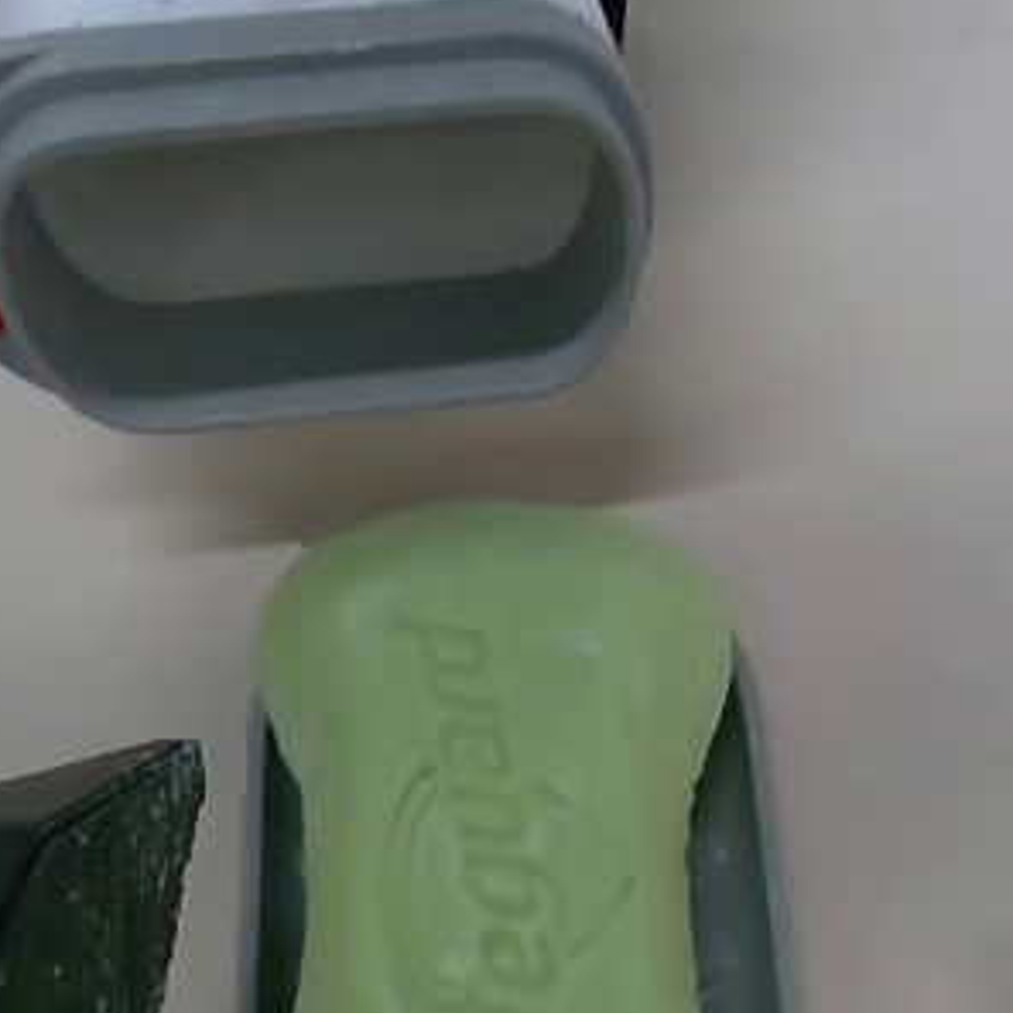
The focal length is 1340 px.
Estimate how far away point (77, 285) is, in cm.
12.7
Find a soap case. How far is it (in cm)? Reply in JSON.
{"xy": [751, 1011], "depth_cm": 13.5}
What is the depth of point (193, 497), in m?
0.166
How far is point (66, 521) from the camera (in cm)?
16.6
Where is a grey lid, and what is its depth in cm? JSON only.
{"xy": [515, 299], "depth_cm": 13.7}
